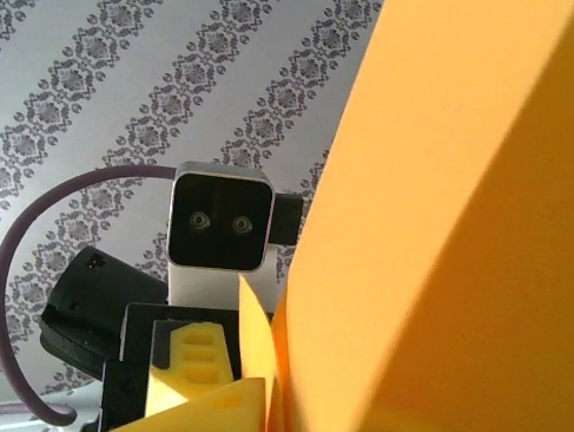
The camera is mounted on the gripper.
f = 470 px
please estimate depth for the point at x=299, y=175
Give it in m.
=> 0.760 m
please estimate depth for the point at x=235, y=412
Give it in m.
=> 0.074 m
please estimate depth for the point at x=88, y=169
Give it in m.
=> 0.703 m
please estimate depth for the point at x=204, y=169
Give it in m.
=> 0.197 m
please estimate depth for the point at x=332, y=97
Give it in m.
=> 0.761 m
